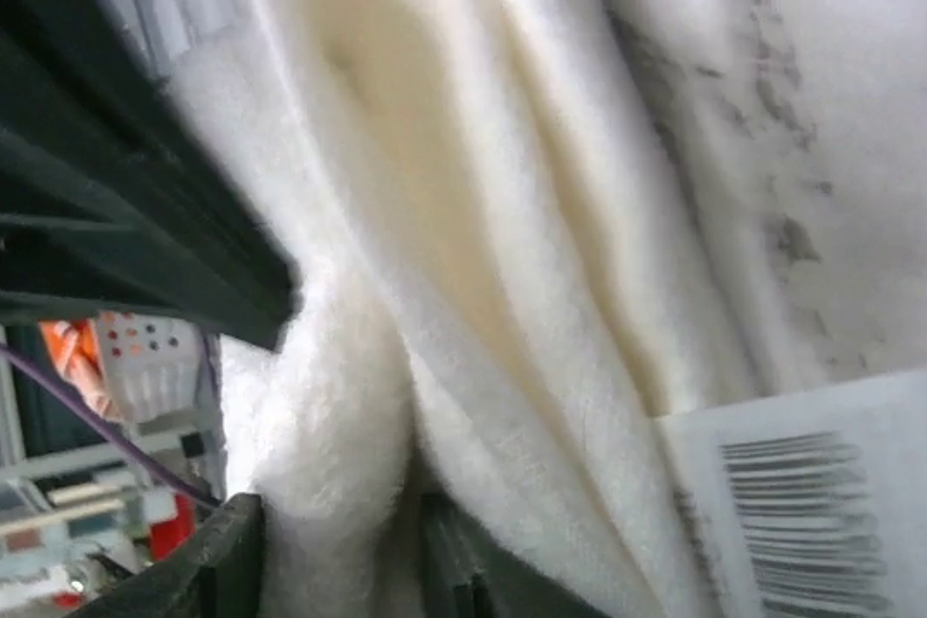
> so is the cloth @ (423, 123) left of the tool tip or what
No
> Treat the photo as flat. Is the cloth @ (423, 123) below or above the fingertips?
The cloth @ (423, 123) appears above the fingertips in the photo.
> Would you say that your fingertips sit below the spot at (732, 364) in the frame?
Yes.
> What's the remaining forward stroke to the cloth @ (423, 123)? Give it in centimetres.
Roughly 1.8 centimetres ahead of the tips.
